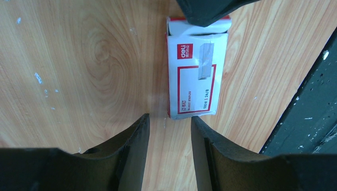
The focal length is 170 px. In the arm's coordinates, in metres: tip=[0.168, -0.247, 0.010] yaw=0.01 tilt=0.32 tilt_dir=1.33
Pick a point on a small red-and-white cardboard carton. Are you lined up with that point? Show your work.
Small red-and-white cardboard carton: at (196, 79)
Where the gripper would land: (169, 114)
Gap right in the image ≈ 0.017 m
Gap up in the image ≈ 0.041 m
Image right, in the arm's axes = (cos(yaw), sin(yaw)) = (cos(0.01), sin(0.01)) = (1.000, 0.010)
Image up, in the arm's axes = (-sin(yaw), cos(yaw)) = (-0.010, 1.000)
Move = gap right × image right + gap up × image up = 0.017 × (1.000, 0.010) + 0.041 × (-0.010, 1.000) = (0.017, 0.041) m
Goal = tip + move = (0.168, -0.247) + (0.017, 0.041) = (0.185, -0.206) m
Length of the move = √(0.017² + 0.041²) = 0.044 m
Lined up (within 0.02 m)? 0.044 ≥ 0.02, so no
